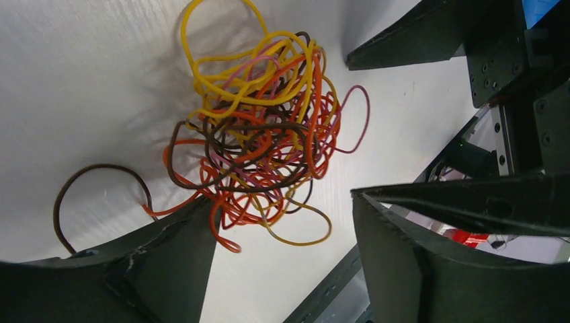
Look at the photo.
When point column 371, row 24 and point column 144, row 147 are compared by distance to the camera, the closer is point column 144, row 147.
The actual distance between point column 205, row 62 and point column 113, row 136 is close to 53 millimeters.
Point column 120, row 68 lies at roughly 115 millimeters from the camera.
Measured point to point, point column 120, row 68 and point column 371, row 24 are 174 millimeters apart.
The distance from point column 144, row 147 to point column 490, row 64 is 189 millimeters.
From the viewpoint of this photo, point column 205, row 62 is 138 millimeters away.
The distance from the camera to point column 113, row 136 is 126 millimeters.
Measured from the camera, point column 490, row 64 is 161 millimeters away.
